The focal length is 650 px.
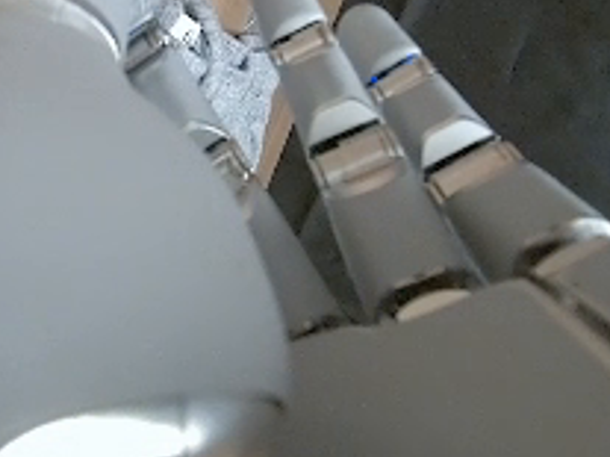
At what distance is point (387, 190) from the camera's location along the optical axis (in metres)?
0.115

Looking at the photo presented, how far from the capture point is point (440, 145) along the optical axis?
0.123m

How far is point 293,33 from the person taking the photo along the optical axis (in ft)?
0.456

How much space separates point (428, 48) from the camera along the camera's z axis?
24.11 inches

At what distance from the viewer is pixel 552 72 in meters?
0.592

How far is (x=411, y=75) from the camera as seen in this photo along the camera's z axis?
139mm

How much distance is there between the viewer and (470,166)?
118 millimetres

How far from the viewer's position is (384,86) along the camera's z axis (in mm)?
137
